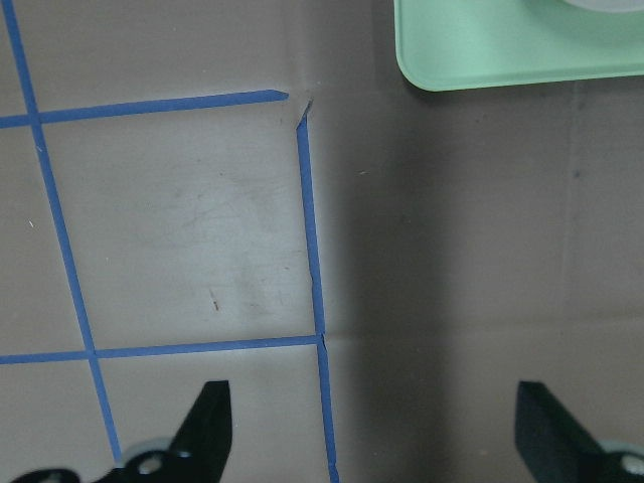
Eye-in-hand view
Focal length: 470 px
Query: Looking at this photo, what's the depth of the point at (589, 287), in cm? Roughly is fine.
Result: Estimated at 45 centimeters.
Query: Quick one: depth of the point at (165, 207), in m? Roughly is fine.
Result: It's 0.44 meters away.
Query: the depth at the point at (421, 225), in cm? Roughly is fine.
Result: That's 44 centimeters.
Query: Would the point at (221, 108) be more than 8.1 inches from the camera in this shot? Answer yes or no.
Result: yes
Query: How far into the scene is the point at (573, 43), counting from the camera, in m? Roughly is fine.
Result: It's 0.39 meters away.
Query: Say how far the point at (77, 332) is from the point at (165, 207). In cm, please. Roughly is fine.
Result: Just about 16 centimeters.
